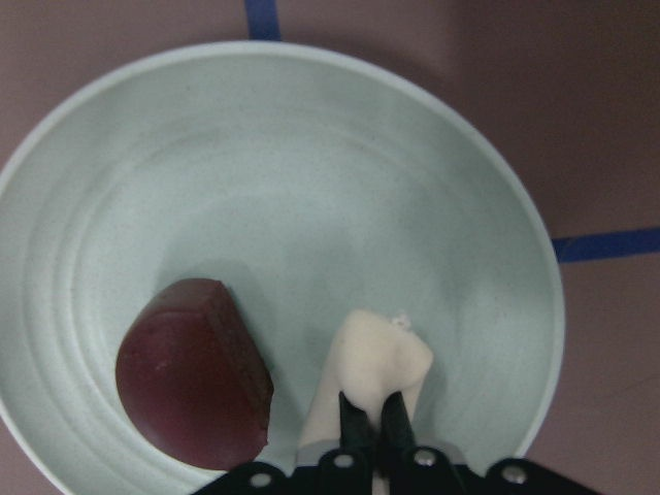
Input: Work out how far the pale green plate @ (310, 144) is from the camera's viewpoint.
Output: around 15.9 cm
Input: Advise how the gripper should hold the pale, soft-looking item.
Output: Grip gently to avoid squashing it
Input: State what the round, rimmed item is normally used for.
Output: It is normally used for holding or serving food.
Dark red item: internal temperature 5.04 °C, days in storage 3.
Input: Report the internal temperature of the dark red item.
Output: The internal temperature of the dark red item is 5.04 °C.
Input: From this vantage point, how far off is the pale cream bun @ (376, 356)?
Output: around 16.5 cm
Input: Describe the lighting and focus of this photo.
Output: Dim and slightly soft
Input: How far away does the dark reddish-brown bun @ (191, 376) sit from the point where this was shot?
Output: around 14.8 cm
